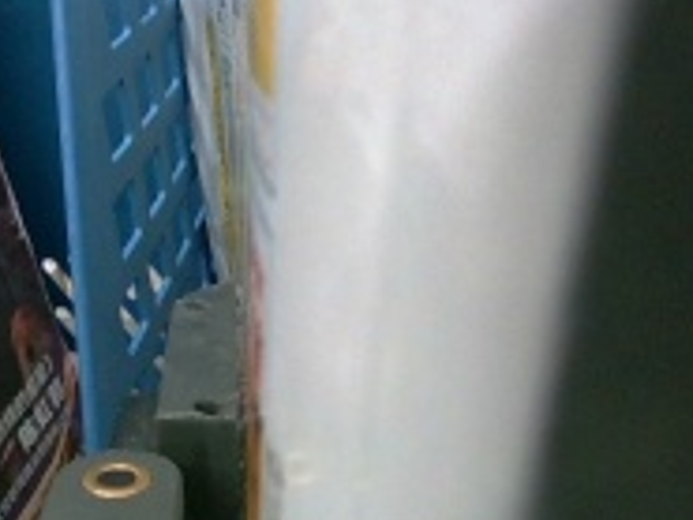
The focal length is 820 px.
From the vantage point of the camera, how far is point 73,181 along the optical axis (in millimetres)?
129

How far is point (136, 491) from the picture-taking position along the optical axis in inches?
3.05

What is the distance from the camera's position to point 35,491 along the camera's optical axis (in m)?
0.207

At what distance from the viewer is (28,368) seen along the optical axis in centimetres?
20.9

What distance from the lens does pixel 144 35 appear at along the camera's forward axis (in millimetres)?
161

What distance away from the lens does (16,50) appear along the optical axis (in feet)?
0.719

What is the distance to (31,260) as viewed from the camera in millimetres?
215

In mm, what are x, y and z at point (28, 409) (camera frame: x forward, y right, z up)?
(208, -85, -40)

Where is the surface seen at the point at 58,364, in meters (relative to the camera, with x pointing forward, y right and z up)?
(0.224, -0.083, -0.030)

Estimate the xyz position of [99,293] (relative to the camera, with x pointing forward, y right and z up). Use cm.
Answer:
(13.8, -4.3, -0.6)

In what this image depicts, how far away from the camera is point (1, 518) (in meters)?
0.191

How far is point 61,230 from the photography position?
0.245 meters
